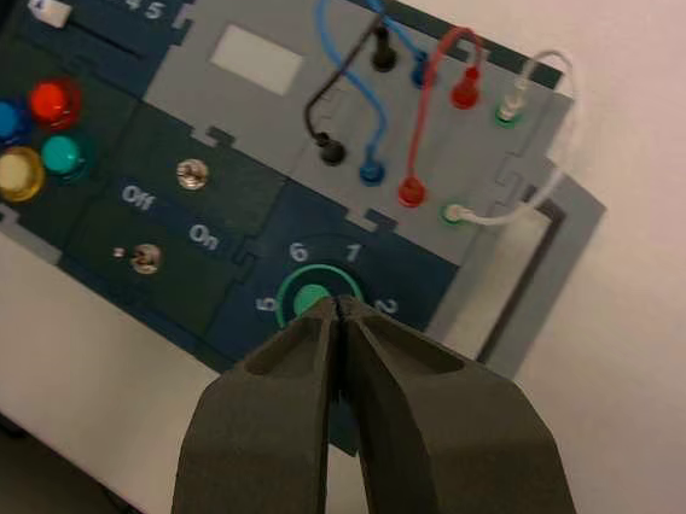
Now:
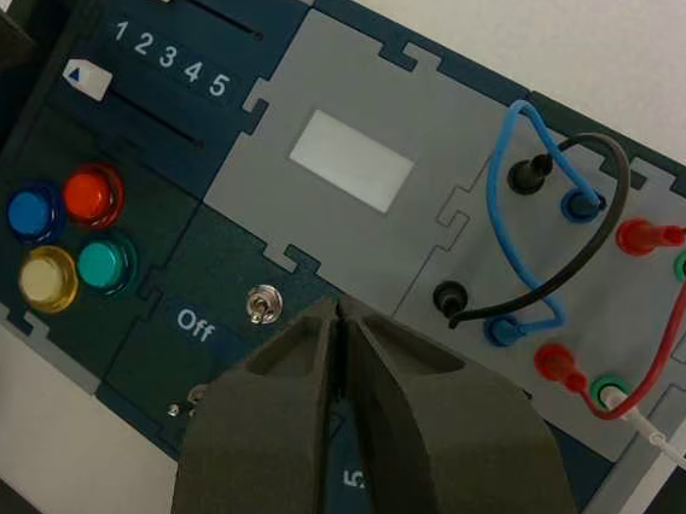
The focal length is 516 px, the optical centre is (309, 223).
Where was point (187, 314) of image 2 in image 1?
[131, 189]
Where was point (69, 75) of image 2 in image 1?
[35, 6]
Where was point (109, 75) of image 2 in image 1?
[68, 7]
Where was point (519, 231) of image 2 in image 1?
[382, 99]
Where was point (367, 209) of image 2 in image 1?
[270, 94]
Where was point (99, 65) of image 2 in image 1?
[59, 0]
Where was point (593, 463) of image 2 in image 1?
[442, 268]
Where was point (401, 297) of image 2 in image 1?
[298, 157]
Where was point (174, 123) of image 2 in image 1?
[119, 42]
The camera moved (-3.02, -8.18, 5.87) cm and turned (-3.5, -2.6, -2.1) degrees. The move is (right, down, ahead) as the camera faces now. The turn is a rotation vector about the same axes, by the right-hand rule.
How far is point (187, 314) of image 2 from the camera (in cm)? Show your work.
Same point in image 1: (131, 189)
Lens distortion: small
Without the rotation = (131, 189) rotated by (3.5, 2.6, 2.1) degrees = (158, 152)
Shift in y = 152 - 314 = -162 px
Pixels from centre = 152 - 223 = -71 px
Depth = (focal length * move down - pixels from centre * move ahead) / shift = (516 * (-8.18) - (-71) * 5.87) / (-162) = (-4220.88 - (-416.77)) / (-162) = -3804.11 / (-162) = 23.5 cm
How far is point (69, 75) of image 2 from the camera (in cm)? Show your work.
Same point in image 1: (35, 6)
Lens distortion: small
Without the rotation = (35, 6) rotated by (3.5, 2.6, 2.1) degrees = (66, -36)
Shift in y = -36 - 75 = -111 px
Pixels from centre = -36 - 223 = -259 px
Depth = (focal length * move down - pixels from centre * move ahead) / shift = (516 * (-8.18) - (-259) * 5.87) / (-111) = (-4220.88 - (-1520.33)) / (-111) = -2700.55 / (-111) = 24.3 cm
